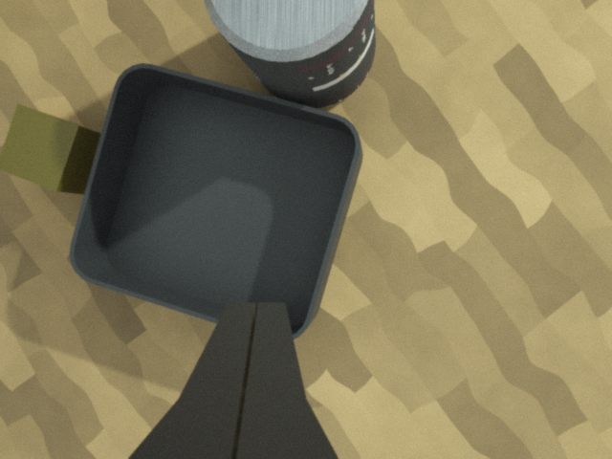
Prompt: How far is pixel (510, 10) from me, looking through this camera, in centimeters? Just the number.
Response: 34.8

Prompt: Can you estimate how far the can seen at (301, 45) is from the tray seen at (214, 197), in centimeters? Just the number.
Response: 13.9

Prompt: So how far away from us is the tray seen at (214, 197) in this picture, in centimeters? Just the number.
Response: 36.7

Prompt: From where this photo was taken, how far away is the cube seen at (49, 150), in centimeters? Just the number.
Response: 34.2

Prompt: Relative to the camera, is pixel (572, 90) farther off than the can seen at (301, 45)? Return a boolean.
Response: True

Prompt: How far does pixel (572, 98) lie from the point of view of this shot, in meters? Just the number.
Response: 0.344

